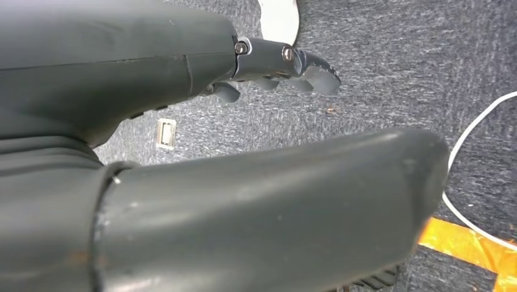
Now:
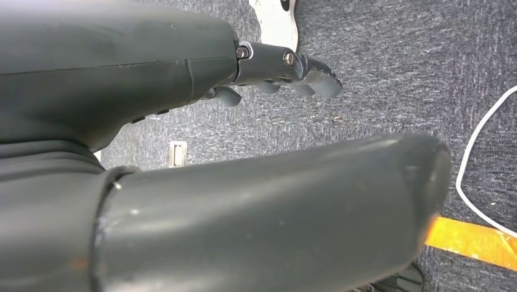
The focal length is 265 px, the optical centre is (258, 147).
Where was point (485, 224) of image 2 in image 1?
[461, 223]
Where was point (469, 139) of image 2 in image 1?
[456, 142]
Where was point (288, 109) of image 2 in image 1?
[282, 96]
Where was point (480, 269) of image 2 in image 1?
[451, 264]
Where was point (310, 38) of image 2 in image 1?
[310, 25]
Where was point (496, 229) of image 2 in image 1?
[470, 228]
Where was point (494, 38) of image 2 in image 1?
[492, 44]
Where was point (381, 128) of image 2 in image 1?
[374, 124]
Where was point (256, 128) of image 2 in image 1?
[249, 113]
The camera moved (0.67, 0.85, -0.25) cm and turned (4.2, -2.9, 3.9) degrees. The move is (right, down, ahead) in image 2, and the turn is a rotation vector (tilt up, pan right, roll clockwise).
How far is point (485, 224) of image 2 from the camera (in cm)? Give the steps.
Same point in image 1: (461, 223)
Lens distortion: small
Without the rotation = (461, 223) rotated by (-4.2, 2.9, -3.9) degrees = (494, 233)
Disparity in x = 494 - 485 = 9 px, too small to triangulate
Depth ~ 26.9 cm
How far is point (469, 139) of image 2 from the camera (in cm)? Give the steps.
Same point in image 1: (456, 142)
Lens distortion: small
Without the rotation = (456, 142) rotated by (-4.2, 2.9, -3.9) degrees = (477, 147)
Disparity in x = 477 - 469 = 8 px, too small to triangulate
Depth ~ 27.7 cm
